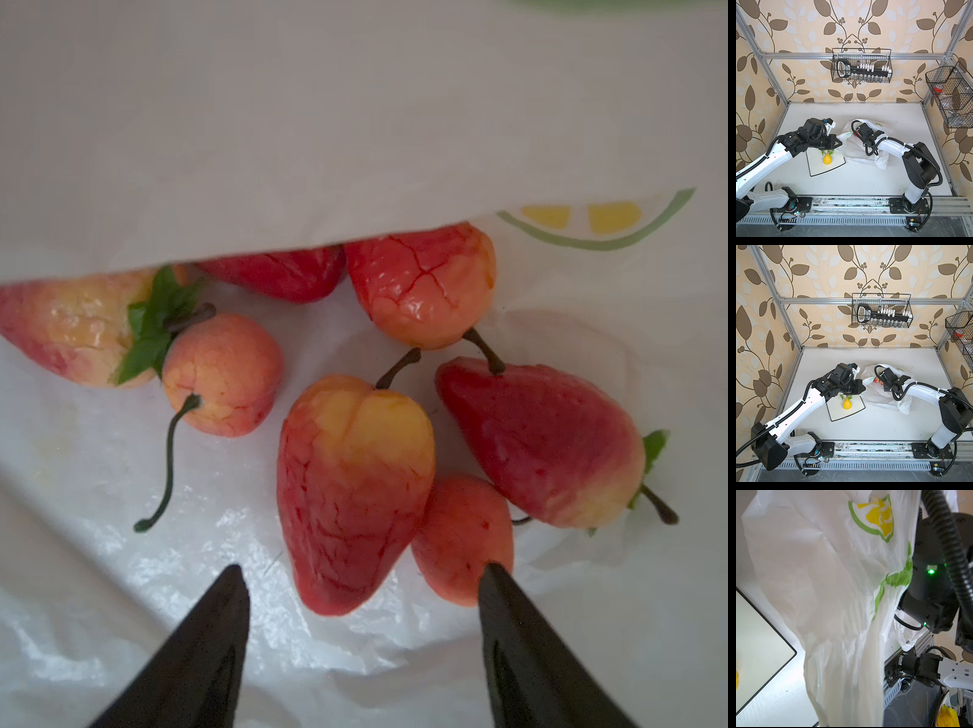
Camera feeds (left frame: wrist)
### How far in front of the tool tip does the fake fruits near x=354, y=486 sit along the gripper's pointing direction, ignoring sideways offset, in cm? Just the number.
2.7

